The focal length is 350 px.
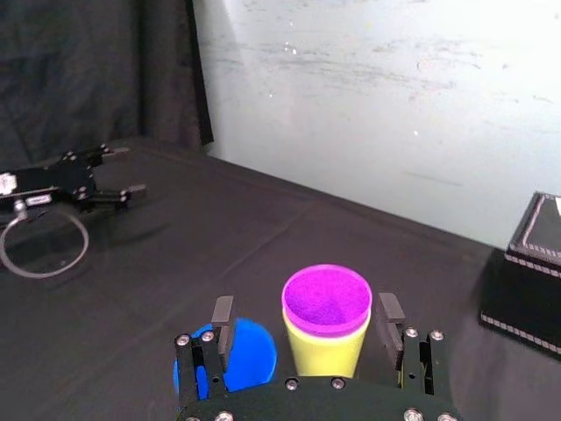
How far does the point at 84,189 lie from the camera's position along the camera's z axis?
1.274ft

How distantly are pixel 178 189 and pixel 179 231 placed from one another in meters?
0.139

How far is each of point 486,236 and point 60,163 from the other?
743 millimetres

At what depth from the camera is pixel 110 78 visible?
786 mm

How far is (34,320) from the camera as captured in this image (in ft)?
1.164

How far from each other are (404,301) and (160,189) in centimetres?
44.7

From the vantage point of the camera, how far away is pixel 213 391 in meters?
0.136

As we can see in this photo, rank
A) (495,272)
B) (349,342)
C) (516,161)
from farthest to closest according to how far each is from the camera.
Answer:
(516,161), (495,272), (349,342)

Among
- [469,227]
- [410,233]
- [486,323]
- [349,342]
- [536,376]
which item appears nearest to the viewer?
[349,342]

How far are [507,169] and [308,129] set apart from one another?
1.473 feet

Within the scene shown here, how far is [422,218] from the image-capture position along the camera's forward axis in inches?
30.45

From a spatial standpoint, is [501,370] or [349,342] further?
[501,370]

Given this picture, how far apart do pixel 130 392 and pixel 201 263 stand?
0.171m

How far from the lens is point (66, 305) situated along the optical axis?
0.372 m

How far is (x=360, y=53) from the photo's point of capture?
713 mm

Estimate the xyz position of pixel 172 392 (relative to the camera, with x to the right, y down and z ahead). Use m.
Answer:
(-0.092, 0.146, 0.284)

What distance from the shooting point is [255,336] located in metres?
0.239

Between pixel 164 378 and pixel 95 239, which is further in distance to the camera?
pixel 95 239

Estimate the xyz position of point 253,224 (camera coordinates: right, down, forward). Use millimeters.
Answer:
(-44, 12, 505)

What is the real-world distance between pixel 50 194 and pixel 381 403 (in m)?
0.406

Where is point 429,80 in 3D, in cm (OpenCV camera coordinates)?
(27.5, -25.6, 64.7)

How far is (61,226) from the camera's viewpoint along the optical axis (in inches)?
20.11

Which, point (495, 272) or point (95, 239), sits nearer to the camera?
point (495, 272)
